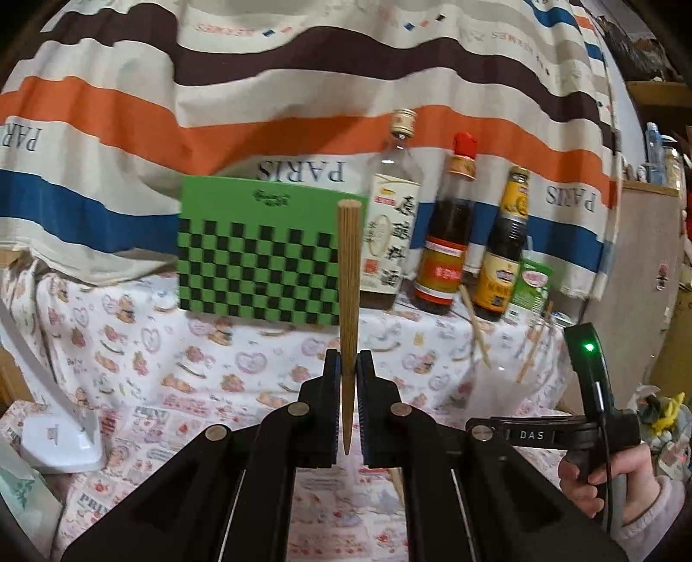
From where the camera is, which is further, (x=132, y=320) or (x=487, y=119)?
(x=487, y=119)

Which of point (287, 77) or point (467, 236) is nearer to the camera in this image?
point (287, 77)

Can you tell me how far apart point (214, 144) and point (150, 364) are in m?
0.277

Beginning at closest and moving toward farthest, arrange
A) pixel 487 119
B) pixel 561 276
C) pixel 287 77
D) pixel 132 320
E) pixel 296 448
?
pixel 296 448
pixel 287 77
pixel 132 320
pixel 487 119
pixel 561 276

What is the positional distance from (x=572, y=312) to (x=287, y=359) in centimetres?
59.2

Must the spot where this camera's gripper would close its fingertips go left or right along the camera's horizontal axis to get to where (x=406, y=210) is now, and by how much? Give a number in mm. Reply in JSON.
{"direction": "right", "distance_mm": 73}

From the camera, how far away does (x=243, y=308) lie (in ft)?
0.809

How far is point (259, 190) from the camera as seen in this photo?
8.29 inches

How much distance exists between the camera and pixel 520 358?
387 millimetres

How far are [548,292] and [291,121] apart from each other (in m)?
0.471

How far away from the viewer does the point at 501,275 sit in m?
0.347

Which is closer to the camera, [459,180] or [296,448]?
[296,448]

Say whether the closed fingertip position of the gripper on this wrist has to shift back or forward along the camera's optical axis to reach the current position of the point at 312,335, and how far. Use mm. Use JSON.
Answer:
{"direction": "forward", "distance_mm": 163}

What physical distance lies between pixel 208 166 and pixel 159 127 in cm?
8.3

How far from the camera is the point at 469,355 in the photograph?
35.9 cm

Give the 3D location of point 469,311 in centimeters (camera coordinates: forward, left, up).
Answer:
(34.1, -17.5, -3.2)

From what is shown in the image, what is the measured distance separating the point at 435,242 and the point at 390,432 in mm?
303

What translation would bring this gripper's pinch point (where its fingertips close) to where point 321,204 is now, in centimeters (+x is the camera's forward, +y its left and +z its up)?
(9.5, 2.0, 10.9)

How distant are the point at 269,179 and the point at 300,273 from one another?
17.7cm

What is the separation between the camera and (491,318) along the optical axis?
368 mm

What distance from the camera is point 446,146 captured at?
30.8 centimetres

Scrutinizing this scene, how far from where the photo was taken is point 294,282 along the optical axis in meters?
0.247

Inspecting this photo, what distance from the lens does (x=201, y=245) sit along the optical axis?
216mm

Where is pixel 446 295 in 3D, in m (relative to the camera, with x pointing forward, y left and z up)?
(0.345, -0.140, -0.009)

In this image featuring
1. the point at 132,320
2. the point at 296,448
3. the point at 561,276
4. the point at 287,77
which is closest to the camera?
the point at 296,448

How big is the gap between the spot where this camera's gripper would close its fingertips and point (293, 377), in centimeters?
20.2

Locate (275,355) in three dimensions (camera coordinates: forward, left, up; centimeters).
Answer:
(29.2, 7.9, -7.6)
